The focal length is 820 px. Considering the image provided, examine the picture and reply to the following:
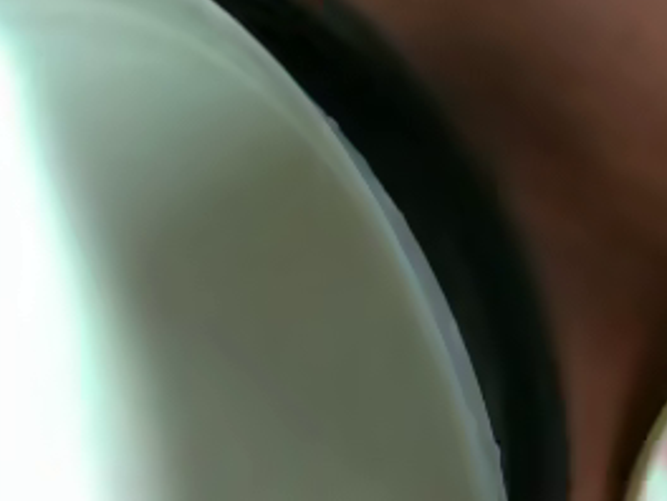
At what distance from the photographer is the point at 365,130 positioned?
290 millimetres

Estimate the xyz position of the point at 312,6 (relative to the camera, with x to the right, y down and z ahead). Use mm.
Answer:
(-6, -82, 284)

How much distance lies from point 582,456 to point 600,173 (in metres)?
0.107

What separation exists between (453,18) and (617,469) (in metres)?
0.177

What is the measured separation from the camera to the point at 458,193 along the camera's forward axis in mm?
291

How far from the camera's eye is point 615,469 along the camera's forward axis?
0.911ft

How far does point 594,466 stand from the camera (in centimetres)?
27.7

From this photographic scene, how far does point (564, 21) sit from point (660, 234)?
0.301 ft

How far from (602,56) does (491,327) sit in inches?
4.74

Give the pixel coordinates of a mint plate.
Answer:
[56,340]

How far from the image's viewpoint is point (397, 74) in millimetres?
293

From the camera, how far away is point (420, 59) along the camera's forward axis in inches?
11.89

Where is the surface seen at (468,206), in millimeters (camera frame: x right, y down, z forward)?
(49, -16, 290)

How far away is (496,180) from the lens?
0.971ft

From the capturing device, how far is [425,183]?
29.1 cm
